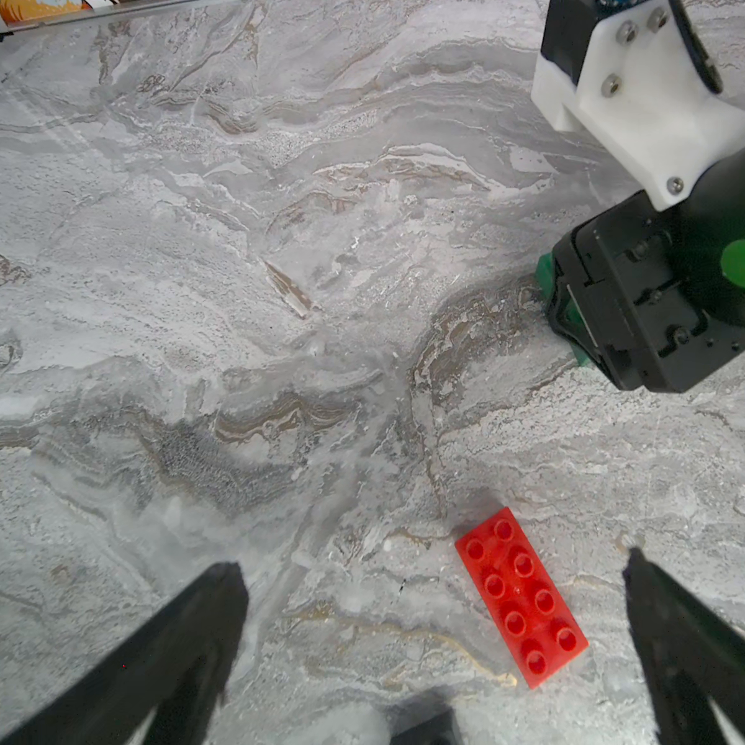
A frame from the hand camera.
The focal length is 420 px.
Is the closest approach of the TCP's axis to the red brick located at <521, 597> within 4.6 cm?
a) Yes b) No
Answer: b)
How much approach distance remains between the fingertips and the red brick located at <521, 597>?
a) 6 cm b) 26 cm c) 13 cm
Answer: a)
